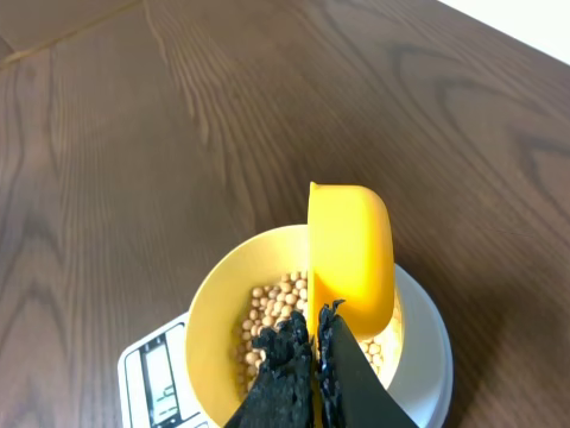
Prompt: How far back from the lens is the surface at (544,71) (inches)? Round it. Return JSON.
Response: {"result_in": 14}

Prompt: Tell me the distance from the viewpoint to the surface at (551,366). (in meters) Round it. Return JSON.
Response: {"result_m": 0.22}

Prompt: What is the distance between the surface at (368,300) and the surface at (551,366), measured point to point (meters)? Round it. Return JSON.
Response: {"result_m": 0.17}

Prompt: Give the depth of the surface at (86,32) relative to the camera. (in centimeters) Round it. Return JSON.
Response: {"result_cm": 75}

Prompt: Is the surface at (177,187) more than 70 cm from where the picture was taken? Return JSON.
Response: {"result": false}

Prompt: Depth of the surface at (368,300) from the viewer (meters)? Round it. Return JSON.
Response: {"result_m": 0.13}

